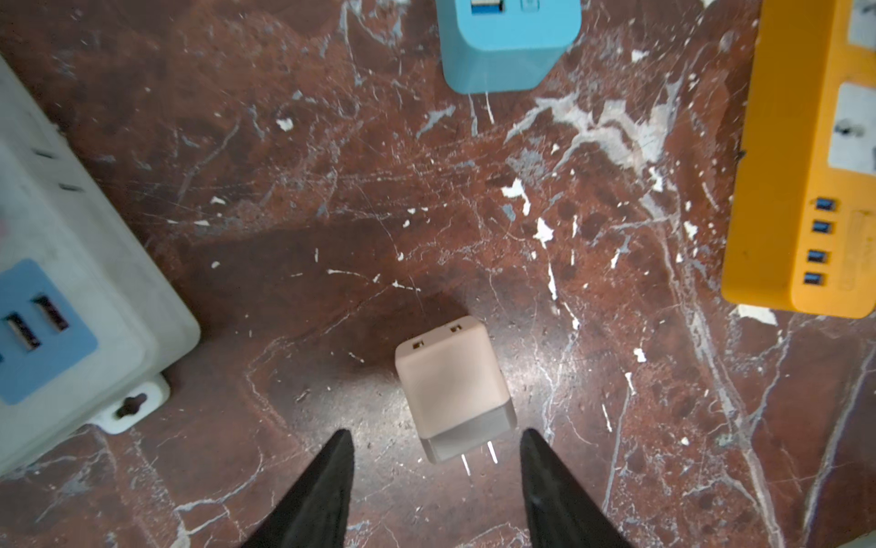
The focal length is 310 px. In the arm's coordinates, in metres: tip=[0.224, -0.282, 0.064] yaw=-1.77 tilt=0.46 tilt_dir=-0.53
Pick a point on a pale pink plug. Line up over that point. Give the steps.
Pale pink plug: at (453, 386)
Where the gripper would land: (425, 403)
Error right in the image ≈ 0.011 m
Error up in the image ≈ 0.005 m
Image right, in the arm's axes = (cos(yaw), sin(yaw)) = (cos(-1.77), sin(-1.77)) = (-0.198, -0.980)
Image up, in the arm's axes = (-sin(yaw), cos(yaw)) = (0.980, -0.198)
Move = error right × image right + error up × image up = 0.011 × (-0.198, -0.980) + 0.005 × (0.980, -0.198) = (0.003, -0.012) m
Target = tip + move = (0.224, -0.282) + (0.003, -0.012) = (0.227, -0.294) m
Distance to move = √(0.003² + (-0.012)²) = 0.012 m
Lined up to begin with (within 0.02 m)? 0.012 < 0.02, so yes
